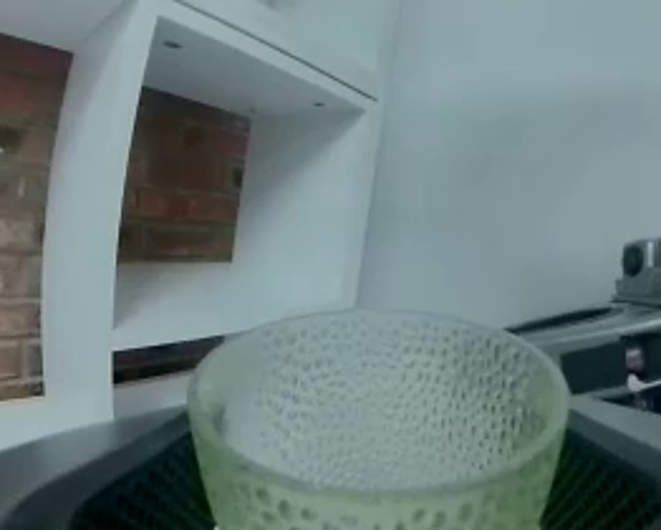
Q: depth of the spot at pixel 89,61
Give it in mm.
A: 291 mm
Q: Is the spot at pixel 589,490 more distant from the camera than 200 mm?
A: no
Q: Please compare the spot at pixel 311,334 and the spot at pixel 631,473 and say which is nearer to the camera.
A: the spot at pixel 631,473
